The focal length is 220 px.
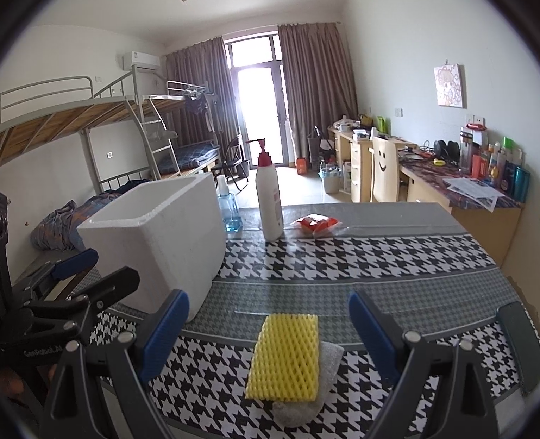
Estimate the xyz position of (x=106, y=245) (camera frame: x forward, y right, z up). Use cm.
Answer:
(21.7, -21.0, -3.0)

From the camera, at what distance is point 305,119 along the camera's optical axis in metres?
3.39

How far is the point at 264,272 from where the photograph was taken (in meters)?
0.35

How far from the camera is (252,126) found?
145.53 inches

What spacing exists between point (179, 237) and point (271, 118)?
12.614ft

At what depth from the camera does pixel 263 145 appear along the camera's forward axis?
37.3cm

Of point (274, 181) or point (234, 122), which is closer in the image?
point (274, 181)

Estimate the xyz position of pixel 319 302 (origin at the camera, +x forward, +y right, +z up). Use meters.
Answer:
(0.276, 0.068, -0.113)

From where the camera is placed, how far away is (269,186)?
0.39 m

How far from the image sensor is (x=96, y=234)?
0.21 m

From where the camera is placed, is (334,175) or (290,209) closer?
(290,209)

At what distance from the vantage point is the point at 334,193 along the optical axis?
2563mm

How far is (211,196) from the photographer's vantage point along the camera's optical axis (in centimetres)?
33.4

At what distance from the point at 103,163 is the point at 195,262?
2.85m

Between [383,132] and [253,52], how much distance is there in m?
2.74

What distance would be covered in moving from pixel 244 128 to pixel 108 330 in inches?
153.26

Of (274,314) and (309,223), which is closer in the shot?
(274,314)

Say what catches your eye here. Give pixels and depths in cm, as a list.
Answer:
- balcony door (264, 115): 359.4 cm
